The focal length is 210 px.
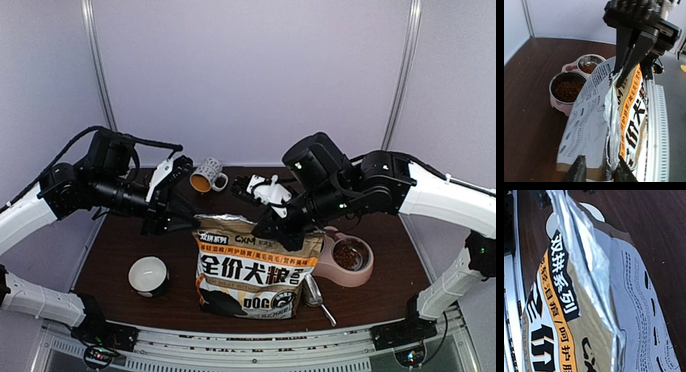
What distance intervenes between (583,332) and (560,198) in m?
0.07

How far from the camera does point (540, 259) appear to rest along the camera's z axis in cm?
43.0

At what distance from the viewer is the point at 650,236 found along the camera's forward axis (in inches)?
17.56

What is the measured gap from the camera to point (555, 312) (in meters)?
0.13

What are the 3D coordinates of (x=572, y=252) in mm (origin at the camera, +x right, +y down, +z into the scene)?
(-9, -11, 80)

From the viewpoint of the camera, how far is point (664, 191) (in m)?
0.51

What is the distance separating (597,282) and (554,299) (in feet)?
0.21

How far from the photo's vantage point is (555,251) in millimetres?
130

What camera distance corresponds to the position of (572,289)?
0.11 meters

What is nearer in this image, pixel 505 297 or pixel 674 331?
pixel 674 331

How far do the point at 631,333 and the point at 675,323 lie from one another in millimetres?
259

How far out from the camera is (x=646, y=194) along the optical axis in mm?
505

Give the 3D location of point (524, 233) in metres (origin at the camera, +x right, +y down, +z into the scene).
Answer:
(-0.164, -0.110, 0.461)

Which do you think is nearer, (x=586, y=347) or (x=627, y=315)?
(x=586, y=347)

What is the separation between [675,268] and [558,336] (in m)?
0.34

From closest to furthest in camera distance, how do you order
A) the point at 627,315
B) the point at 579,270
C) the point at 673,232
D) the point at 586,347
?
the point at 579,270 → the point at 586,347 → the point at 627,315 → the point at 673,232

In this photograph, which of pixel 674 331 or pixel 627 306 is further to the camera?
pixel 674 331

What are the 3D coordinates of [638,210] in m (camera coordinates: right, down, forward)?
(0.103, -0.172, 0.480)

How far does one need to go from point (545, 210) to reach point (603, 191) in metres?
0.16

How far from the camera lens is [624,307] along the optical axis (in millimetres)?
144

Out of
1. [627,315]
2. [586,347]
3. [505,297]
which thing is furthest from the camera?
[505,297]

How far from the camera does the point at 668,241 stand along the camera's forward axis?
1.444 ft

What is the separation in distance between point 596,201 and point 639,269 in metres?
0.36
